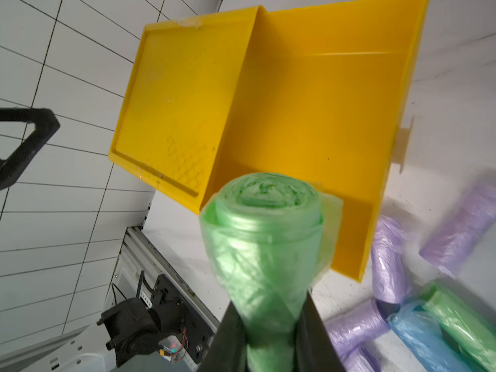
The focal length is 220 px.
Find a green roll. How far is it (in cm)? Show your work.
Location: (479, 339)
Edge pixels: (465, 350), (487, 324)
Size in the image = √((487 - 465)² + (350 - 324)²) = 34 px
Physical size ≈ 3.6 cm
Depth = focal length · physical size / size in the image = 220 · 3.6 / 34 = 23.3 cm
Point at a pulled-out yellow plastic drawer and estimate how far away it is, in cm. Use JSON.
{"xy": [246, 67], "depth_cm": 21.7}
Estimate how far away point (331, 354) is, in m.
0.06
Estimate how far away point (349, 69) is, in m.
0.22
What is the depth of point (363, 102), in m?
0.21
